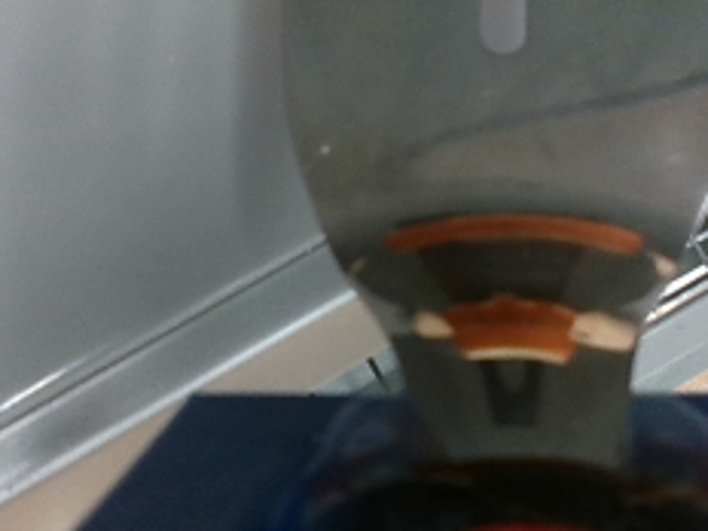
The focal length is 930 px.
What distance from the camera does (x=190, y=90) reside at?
5.52 inches

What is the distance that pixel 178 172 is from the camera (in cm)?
13.9

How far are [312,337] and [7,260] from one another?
45 mm

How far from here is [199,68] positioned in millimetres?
140

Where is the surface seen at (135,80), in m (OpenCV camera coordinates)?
(-0.032, -0.027, 0.141)

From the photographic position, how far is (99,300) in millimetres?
137

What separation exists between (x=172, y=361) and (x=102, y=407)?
1.2cm

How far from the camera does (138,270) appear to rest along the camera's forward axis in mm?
137

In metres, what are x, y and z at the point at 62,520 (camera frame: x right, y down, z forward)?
(-0.044, 0.039, 0.146)

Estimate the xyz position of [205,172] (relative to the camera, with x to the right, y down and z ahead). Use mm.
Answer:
(-21, -14, 138)

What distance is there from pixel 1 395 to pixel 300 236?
0.048 meters

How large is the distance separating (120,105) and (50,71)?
12 millimetres

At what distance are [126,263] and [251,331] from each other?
0.067 ft

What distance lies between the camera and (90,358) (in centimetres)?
13.6

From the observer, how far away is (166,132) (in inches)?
5.49

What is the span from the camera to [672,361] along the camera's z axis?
30.1 cm

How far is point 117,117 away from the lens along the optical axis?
0.461 feet

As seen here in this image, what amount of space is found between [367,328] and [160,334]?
0.030m
